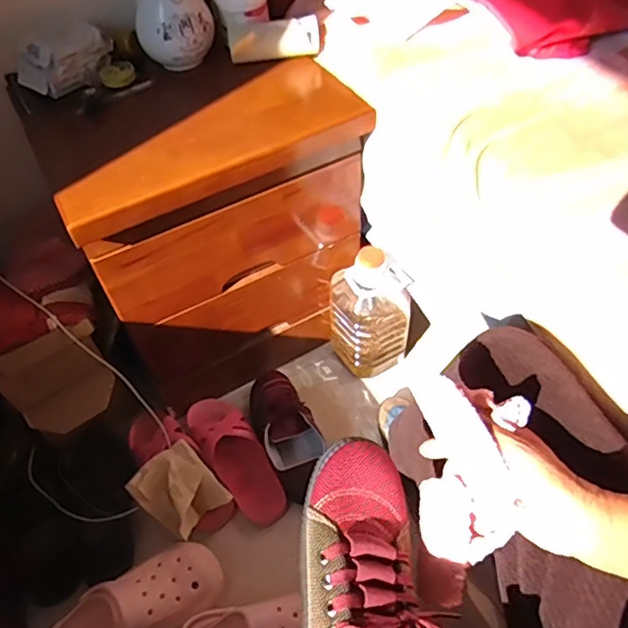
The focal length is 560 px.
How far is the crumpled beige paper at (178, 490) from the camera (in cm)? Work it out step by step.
Opposite edges: (142, 466), (196, 528)
Physical span across the line of sight ~ 13.0 cm
Span in the image = sqrt((196 - 142)**2 + (528 - 466)**2) = 82 px
Depth = focal length * physical span / span in the image = 560 * 13.0 / 82 = 88.8 cm
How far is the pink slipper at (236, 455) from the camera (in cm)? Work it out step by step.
Opposite edges: (202, 399), (276, 522)
Physical span across the line of sight ~ 24.8 cm
Span in the image = sqrt((276 - 202)**2 + (522 - 399)**2) = 144 px
Depth = focal length * physical span / span in the image = 560 * 24.8 / 144 = 96.4 cm
